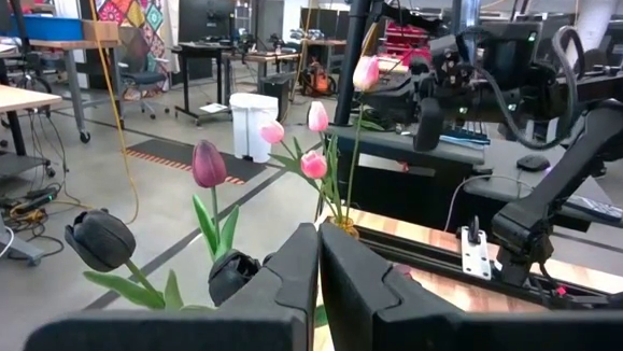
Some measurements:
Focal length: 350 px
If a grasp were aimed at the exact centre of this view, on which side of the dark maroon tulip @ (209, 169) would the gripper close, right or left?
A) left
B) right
B) right
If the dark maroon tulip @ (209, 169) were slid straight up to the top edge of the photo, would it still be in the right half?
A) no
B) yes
A) no
